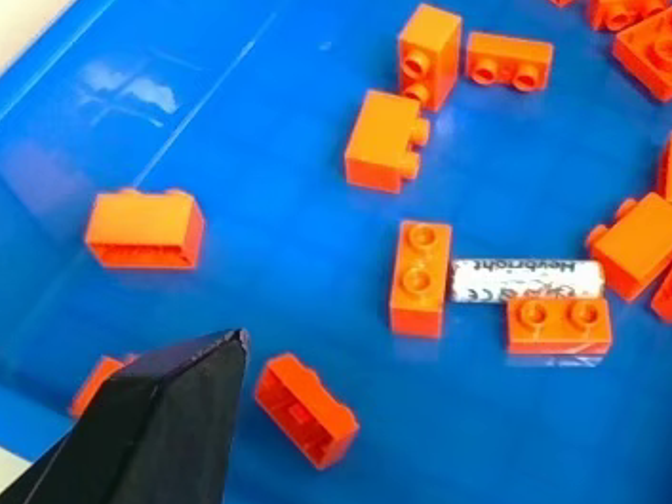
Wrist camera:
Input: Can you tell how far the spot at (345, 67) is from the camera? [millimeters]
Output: The depth is 279 millimeters.
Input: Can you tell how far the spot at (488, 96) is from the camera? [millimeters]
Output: The depth is 266 millimeters.
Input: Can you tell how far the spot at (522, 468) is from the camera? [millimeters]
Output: The depth is 197 millimeters.
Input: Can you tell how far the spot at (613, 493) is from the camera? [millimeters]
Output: The depth is 190 millimeters.
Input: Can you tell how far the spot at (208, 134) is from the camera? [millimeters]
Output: The depth is 267 millimeters.
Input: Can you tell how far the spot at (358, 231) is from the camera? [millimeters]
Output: The depth is 242 millimeters.
